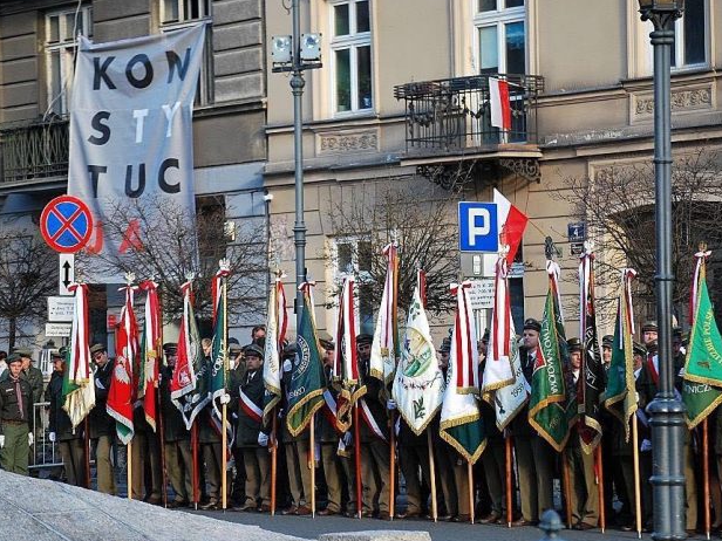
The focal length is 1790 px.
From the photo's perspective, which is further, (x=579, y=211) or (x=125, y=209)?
(x=125, y=209)

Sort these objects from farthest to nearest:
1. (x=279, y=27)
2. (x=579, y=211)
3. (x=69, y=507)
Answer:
(x=279, y=27) → (x=579, y=211) → (x=69, y=507)

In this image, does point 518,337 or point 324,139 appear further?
point 324,139

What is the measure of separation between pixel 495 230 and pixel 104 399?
16.6 ft

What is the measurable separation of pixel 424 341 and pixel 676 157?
25.2 feet

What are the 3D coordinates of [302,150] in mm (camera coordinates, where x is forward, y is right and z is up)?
(28388, -919, 1903)

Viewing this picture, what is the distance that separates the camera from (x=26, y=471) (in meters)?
22.4

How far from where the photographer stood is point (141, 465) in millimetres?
20891

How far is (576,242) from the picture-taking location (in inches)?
965

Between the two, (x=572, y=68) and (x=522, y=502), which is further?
(x=572, y=68)

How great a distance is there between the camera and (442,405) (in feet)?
57.8

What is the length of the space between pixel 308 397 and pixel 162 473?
2763 millimetres

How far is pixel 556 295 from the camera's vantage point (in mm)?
17099

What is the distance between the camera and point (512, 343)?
17.5 meters

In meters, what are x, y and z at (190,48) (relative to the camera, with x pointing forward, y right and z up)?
(29.90, -2.84, 3.70)

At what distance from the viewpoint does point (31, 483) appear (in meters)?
12.5

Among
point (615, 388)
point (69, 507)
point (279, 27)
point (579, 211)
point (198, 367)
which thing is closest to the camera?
point (69, 507)

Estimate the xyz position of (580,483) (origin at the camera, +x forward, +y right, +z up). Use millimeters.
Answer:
(16990, 2088, -2021)

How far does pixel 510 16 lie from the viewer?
26.8 m

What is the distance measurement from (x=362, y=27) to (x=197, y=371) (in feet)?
32.6

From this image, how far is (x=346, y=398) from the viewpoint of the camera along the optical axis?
18.4m

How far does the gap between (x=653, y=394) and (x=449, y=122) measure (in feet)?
34.4

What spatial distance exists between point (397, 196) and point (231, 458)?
7700mm
